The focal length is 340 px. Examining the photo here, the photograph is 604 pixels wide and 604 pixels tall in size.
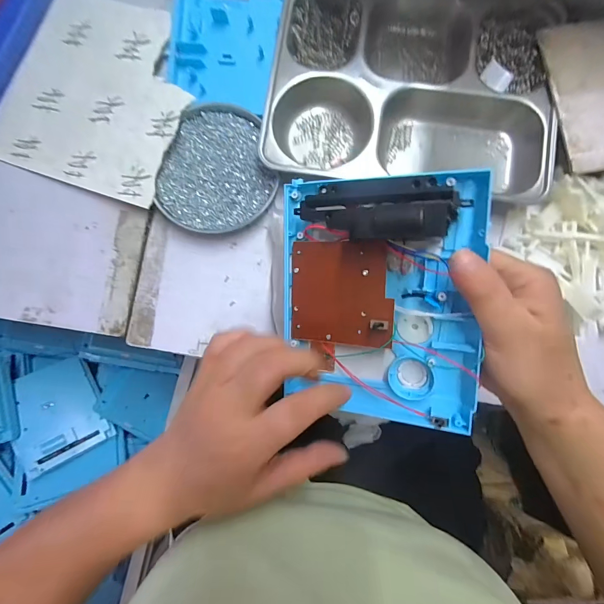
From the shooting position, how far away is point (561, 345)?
0.633 feet

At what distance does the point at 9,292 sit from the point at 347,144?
0.40 metres

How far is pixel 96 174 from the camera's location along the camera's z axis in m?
0.36

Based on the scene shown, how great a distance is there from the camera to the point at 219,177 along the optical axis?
0.36 metres

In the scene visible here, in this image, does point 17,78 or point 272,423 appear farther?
point 17,78

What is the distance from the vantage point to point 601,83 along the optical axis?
325 millimetres

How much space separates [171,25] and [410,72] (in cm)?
26.4

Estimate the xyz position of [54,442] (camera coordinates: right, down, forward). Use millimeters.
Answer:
(-392, 223, 538)

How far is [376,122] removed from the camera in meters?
0.34

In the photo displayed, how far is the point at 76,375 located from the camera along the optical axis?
2.116ft

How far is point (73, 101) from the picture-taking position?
371 millimetres

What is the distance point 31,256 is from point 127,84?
8.40 inches

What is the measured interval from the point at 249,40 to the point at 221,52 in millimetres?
34

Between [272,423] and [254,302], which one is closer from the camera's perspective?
[272,423]

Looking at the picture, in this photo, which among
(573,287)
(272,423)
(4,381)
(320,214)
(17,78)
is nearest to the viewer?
(272,423)

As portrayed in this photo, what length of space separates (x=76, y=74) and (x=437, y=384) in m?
0.48

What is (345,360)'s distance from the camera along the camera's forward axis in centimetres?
25.4

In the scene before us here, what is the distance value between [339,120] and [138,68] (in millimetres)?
222

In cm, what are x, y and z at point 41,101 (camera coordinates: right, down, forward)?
(-28.9, -22.2, 37.5)

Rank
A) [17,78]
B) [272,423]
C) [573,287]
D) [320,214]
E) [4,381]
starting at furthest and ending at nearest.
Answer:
[4,381]
[17,78]
[573,287]
[320,214]
[272,423]

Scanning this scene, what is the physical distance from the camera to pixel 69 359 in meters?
0.62

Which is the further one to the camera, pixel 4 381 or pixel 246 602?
pixel 4 381

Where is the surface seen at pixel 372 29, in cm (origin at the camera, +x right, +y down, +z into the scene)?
(7.4, -28.7, 35.7)
